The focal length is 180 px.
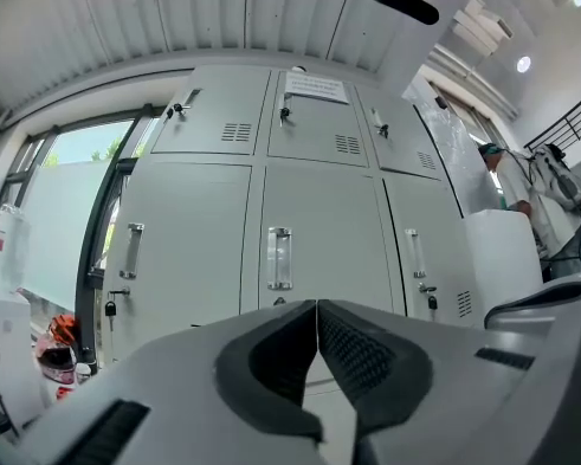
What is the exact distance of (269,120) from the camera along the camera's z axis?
0.417m

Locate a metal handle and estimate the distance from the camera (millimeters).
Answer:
(281, 259), 313 millimeters

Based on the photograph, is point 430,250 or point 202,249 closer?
point 202,249

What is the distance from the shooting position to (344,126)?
44.1cm

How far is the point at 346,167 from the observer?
394 millimetres

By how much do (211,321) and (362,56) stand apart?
2.006 meters

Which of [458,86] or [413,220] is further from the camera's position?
[458,86]

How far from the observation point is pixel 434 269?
1.113 feet

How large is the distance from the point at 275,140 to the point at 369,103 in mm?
405

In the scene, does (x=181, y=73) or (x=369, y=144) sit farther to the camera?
(x=181, y=73)

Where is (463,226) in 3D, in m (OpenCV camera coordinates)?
(0.510, -0.006, 0.388)

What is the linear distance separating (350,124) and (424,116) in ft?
1.561

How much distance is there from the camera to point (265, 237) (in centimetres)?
32.7

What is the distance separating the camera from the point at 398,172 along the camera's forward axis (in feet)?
1.367

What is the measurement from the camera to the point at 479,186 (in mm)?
493

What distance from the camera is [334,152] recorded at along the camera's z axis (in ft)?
1.333

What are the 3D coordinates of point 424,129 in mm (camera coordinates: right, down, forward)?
(511, -396, 506)

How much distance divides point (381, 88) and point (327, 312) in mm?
1835
